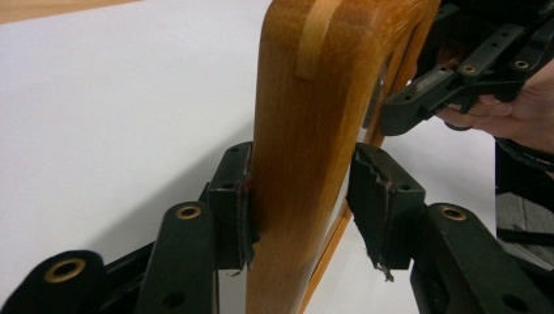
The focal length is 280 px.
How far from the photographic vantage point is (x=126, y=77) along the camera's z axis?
26.8cm

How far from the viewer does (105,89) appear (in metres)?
0.25

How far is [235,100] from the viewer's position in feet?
0.96

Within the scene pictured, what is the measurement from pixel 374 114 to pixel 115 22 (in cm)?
32.7

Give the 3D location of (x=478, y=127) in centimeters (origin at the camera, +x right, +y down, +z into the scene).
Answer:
(16.4, -2.3, 22.6)

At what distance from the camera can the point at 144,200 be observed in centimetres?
19.2

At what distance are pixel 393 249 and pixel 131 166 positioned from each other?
0.624 ft

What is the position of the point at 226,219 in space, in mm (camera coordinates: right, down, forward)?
(-13, 17, 75)

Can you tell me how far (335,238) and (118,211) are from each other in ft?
0.50

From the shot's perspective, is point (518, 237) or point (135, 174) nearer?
point (135, 174)

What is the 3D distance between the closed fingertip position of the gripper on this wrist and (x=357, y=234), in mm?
139

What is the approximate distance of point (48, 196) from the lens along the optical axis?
0.18 meters

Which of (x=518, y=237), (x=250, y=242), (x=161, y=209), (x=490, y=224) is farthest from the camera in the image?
(x=518, y=237)

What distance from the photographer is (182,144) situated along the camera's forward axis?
0.23 meters

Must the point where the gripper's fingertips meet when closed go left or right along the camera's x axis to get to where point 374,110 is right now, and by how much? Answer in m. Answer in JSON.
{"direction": "right", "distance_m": 0.036}

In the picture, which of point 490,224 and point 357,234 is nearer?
point 357,234

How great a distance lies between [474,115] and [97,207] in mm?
270

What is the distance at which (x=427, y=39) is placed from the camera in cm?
17.6

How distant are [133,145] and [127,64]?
4.33 inches

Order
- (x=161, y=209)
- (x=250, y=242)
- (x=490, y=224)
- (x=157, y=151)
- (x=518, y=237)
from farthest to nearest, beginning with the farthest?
(x=518, y=237) > (x=490, y=224) > (x=157, y=151) > (x=161, y=209) > (x=250, y=242)

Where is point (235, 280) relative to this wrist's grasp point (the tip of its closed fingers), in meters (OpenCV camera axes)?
(-0.035, 0.070, 0.062)

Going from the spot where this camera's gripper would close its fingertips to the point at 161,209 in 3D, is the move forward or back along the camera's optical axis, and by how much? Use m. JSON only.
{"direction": "forward", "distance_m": 0.079}

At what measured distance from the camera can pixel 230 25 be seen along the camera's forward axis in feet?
1.32

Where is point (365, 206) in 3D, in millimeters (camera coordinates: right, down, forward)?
(27, 15, 87)

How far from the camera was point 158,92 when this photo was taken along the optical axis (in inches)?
10.51

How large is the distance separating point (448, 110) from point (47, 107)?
1.015 ft

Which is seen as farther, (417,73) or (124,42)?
(124,42)
